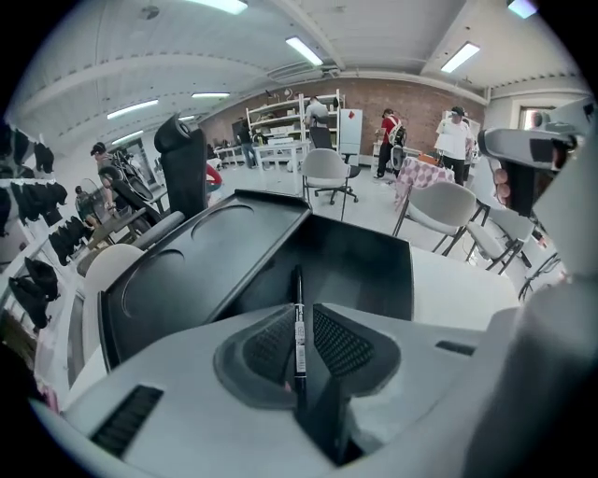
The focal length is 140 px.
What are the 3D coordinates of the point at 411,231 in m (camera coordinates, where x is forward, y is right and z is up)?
(1.471, 1.351, 0.051)

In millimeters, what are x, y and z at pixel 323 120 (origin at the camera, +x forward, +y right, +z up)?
(1591, 305, 1576)

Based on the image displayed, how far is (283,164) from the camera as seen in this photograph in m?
3.870

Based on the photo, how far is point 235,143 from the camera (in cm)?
414.0

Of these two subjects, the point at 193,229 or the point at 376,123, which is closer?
the point at 193,229

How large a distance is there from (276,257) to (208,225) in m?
0.098

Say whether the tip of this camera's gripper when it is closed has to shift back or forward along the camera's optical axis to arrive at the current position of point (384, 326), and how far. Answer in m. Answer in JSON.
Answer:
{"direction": "back", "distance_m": 0.051}

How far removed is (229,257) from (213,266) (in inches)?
0.63

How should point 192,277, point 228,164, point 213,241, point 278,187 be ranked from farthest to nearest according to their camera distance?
point 228,164 > point 278,187 > point 213,241 > point 192,277

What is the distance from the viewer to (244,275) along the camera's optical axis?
10.0 cm

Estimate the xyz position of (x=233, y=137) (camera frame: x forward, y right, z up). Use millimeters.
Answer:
(4037, -2376, 3442)

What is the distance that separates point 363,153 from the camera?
337.7 cm

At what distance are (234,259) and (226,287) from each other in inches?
1.09

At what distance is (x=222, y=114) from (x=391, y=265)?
20.192 ft

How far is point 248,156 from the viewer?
3754 mm

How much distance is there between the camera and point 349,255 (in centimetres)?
16.9

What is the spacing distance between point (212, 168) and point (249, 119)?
112.60 inches

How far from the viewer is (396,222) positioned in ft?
5.184

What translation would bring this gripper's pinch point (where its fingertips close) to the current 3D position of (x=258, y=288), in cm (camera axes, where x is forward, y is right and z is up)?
(0.9, -4.6, 0.7)

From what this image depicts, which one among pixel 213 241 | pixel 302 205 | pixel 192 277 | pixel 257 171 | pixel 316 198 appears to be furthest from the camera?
pixel 257 171

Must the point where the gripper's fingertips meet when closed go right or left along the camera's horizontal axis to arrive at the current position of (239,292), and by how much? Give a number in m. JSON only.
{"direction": "left", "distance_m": 0.052}

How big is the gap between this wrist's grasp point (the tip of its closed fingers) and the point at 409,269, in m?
0.092

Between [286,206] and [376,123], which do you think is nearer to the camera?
[286,206]

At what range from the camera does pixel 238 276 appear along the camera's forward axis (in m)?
0.099

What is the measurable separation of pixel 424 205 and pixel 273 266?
3.417 ft

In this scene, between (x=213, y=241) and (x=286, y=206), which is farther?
(x=286, y=206)

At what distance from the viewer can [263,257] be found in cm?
11.3
